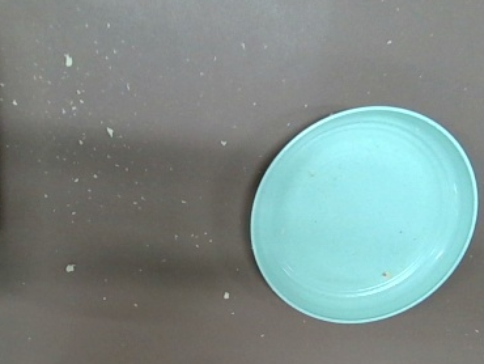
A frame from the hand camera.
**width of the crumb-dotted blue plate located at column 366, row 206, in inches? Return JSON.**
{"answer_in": 7.9}

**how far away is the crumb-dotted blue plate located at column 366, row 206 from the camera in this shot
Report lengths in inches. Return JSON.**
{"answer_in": 18.1}

